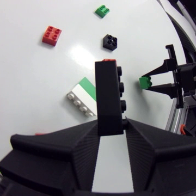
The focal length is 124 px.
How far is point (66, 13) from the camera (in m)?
0.254
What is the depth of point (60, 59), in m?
0.229
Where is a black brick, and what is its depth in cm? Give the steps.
Pixel: (109, 92)
Opposite edges: (108, 59), (112, 135)
Apparent size = sqrt((112 - 108)^2 + (135 - 59)^2) = 76 px
Real size ≈ 7.1 cm
Depth = focal length * real size / apparent size = 124 * 7.1 / 76 = 11.6 cm
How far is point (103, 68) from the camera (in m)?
0.116
